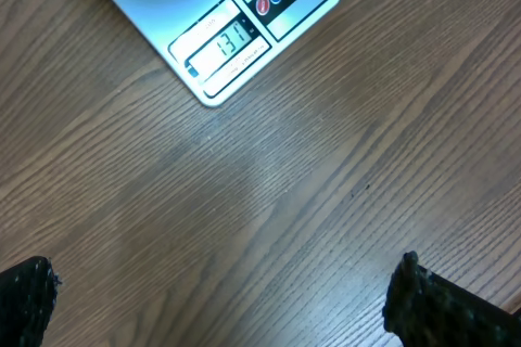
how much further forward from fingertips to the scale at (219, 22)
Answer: 23.3 centimeters
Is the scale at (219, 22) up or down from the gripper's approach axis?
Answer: up
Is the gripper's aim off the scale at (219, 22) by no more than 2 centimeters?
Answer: no
